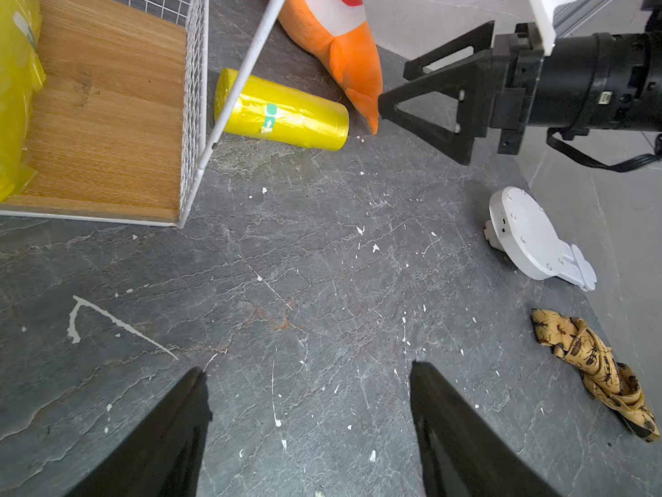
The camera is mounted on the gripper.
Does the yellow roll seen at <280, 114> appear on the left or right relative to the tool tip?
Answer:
Hmm, left.
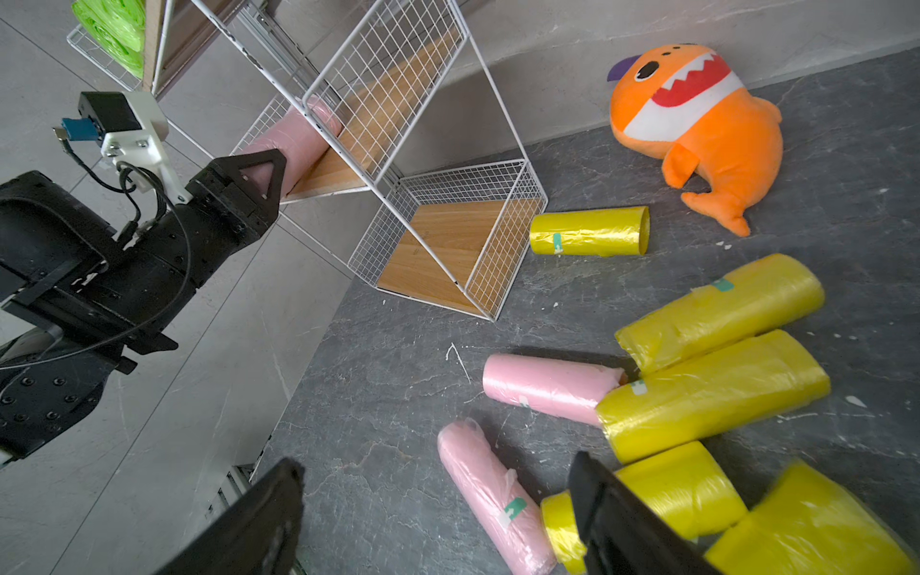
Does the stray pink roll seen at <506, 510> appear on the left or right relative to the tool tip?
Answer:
Hmm, right.
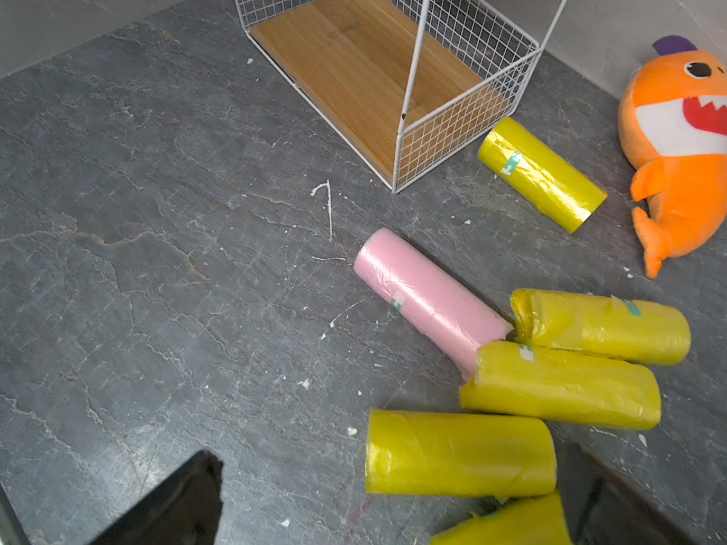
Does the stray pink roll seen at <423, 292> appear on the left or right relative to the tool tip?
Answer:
Hmm, right.
